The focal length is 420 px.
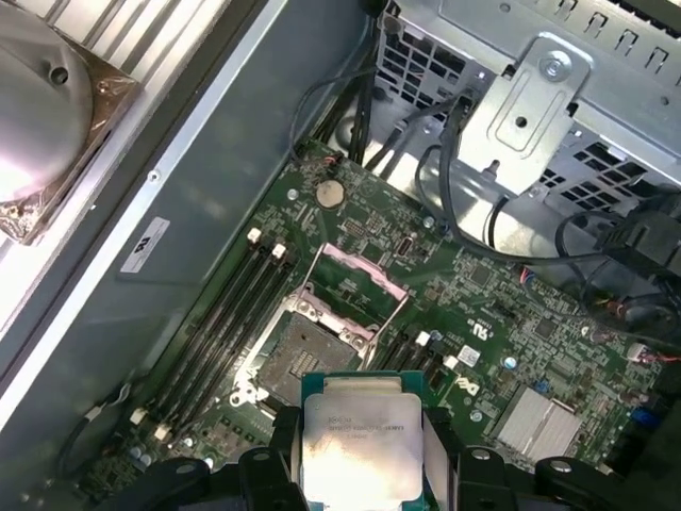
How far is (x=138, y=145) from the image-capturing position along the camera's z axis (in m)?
0.160

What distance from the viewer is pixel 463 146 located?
0.741 feet

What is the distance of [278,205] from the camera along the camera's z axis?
309 millimetres

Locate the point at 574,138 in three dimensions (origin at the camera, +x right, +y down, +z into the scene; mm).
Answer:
(136, -70, 241)

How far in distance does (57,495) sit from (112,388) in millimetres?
65

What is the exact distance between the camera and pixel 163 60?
345mm

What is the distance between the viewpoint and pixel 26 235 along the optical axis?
32.7 cm

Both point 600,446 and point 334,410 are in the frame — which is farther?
point 600,446

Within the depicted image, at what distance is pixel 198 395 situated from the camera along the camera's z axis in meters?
0.300

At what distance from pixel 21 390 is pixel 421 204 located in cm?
24.9

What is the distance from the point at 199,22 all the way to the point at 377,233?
23.1 centimetres

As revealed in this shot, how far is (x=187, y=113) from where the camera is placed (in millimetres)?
162

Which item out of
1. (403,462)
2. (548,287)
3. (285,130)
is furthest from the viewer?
(548,287)

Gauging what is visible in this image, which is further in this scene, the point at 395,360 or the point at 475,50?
the point at 395,360

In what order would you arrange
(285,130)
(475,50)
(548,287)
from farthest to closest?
(548,287) > (285,130) > (475,50)

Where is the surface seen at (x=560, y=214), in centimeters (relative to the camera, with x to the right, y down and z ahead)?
(16.9, -3.5, 31.9)

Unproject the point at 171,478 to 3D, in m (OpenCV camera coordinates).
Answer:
(-0.040, 0.052, 0.100)

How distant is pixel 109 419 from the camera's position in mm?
285

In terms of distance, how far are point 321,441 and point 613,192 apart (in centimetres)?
24.2

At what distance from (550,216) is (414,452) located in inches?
9.33

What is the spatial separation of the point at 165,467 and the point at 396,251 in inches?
8.44

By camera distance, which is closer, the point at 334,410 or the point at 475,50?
the point at 334,410

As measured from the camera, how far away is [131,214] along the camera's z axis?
15.9cm
